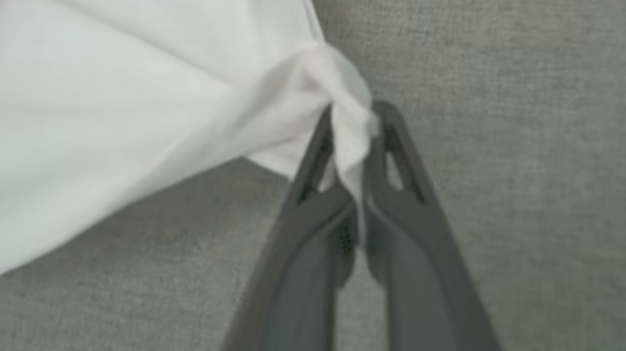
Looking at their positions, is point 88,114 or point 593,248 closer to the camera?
point 593,248

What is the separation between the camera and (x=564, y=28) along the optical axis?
15.2 centimetres

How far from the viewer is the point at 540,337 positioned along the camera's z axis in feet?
0.48

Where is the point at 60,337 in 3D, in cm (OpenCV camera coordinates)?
(-7.3, 4.6, 17.6)

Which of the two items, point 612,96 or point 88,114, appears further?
point 88,114

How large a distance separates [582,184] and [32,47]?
16.6 cm

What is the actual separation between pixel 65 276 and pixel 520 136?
139 millimetres

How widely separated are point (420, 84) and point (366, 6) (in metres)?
0.03

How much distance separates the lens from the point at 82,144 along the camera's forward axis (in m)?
0.17

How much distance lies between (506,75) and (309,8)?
0.06 metres

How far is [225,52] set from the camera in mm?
158

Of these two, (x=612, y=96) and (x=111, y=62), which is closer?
(x=612, y=96)

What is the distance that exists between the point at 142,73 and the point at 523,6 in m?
0.11

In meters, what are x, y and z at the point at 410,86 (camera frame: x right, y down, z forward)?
(0.028, -0.026, 0.160)

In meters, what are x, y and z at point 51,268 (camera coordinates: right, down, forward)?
(-0.078, 0.027, 0.180)

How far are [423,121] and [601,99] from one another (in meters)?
0.05

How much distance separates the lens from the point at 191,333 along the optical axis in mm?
167

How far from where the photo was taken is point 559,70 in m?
0.15

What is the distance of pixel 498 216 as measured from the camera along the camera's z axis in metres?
0.15

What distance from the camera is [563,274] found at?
14.6 centimetres

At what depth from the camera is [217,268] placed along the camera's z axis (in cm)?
16.7
